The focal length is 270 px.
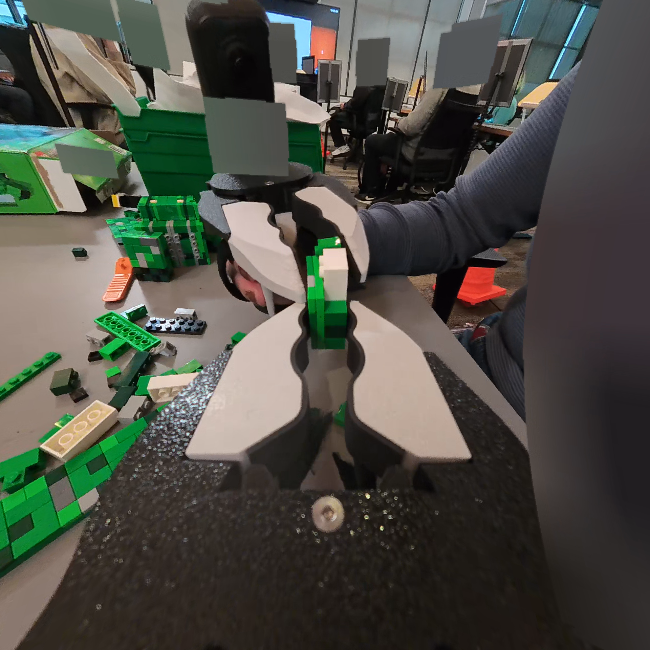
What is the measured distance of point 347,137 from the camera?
14.188 ft

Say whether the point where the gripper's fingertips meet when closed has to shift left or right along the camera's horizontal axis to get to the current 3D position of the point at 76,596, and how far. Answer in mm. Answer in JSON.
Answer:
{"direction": "left", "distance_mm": 40}

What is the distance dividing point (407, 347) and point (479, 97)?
8.778 ft

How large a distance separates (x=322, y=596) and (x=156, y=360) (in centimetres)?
21.7

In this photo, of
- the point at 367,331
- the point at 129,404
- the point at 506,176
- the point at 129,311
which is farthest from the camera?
the point at 506,176

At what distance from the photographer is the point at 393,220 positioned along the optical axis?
12.66 inches

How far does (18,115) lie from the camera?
2108 mm

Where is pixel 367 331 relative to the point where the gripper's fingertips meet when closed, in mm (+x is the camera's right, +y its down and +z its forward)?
(16, 12, -39)

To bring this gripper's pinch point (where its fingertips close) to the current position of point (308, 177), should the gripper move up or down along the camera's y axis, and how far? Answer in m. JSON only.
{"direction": "up", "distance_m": 0.093}

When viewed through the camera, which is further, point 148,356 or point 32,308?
point 32,308

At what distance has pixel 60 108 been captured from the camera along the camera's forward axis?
4.536ft

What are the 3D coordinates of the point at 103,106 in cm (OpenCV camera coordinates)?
(-121.8, -119.7, 149.7)

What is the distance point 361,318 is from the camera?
4.45 inches

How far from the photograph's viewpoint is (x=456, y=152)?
2293mm

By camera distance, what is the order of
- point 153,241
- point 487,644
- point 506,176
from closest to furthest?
1. point 487,644
2. point 153,241
3. point 506,176

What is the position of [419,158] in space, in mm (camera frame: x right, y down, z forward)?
(757, -1335, 2189)

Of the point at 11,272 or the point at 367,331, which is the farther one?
the point at 11,272

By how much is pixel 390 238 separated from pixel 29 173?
466 mm

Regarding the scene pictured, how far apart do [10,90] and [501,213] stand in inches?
136.42

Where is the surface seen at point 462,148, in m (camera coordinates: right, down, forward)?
(1.151, -1.473, 2.275)

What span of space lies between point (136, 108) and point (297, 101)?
21.7cm

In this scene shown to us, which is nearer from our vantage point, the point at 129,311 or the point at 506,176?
the point at 129,311

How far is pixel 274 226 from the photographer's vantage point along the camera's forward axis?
14.5cm

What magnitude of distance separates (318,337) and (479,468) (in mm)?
79

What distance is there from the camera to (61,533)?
0.129 m

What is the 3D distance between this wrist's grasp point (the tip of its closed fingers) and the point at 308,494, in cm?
10.1

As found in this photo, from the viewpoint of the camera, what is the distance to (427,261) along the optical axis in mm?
355
